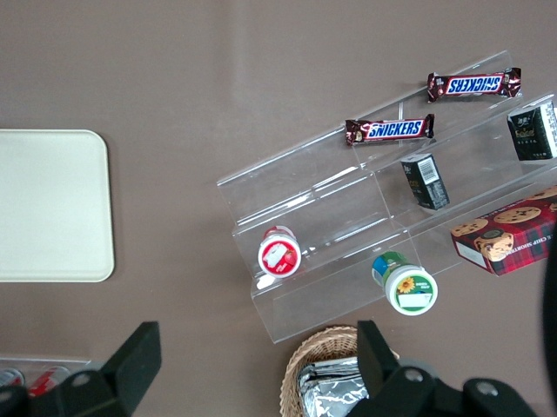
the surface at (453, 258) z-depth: 0.511 m
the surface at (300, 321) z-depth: 0.488 m
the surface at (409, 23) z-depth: 0.539 m
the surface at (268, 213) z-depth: 0.565 m
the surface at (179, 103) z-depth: 0.553 m
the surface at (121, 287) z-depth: 0.595 m
